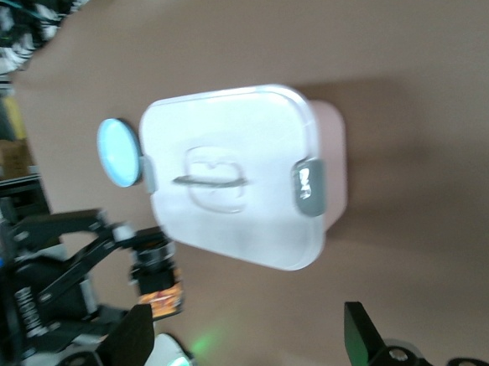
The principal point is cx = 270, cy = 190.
What is the position of the orange switch relative to the gripper's fingertip point, as x, y, z in inches with camera axes x right, y down, z forward?
Answer:
(-3.2, 1.2, 4.3)
